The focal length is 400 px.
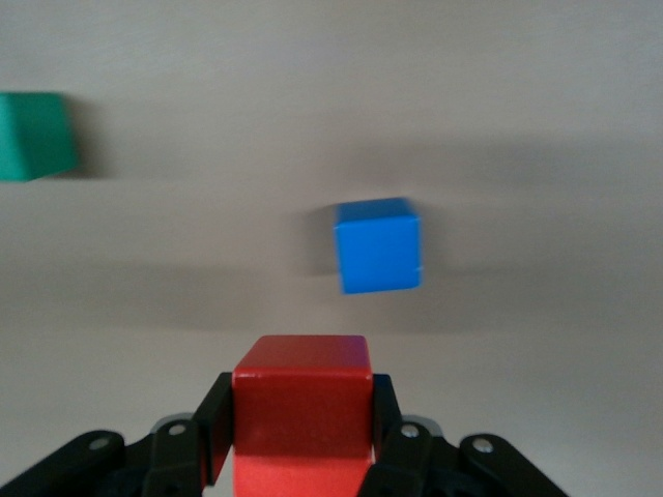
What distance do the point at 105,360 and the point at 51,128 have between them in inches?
7.52

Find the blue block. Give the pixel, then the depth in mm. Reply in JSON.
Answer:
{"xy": [377, 244], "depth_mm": 246}

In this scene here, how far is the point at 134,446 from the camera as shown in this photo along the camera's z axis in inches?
4.49

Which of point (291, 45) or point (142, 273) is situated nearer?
point (291, 45)

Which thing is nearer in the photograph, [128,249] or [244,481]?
[244,481]

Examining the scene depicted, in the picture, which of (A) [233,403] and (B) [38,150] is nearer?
(A) [233,403]

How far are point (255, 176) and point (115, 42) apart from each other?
0.12 metres

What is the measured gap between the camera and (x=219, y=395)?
0.14 meters

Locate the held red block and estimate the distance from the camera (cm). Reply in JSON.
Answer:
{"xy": [303, 409], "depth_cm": 14.2}

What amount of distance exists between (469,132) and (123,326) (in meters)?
0.30

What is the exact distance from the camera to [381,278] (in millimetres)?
254

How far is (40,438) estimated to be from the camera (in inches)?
14.56

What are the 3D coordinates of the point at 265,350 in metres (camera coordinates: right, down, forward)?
(-0.028, 0.041, 0.164)

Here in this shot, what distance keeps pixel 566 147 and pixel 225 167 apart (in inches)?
9.18

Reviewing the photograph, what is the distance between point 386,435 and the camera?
118 mm

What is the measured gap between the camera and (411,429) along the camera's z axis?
4.51 inches

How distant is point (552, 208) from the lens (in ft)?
0.93

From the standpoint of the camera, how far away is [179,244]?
0.30 metres

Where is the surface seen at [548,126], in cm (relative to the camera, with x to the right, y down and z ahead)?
(14.3, -8.2, 26.5)
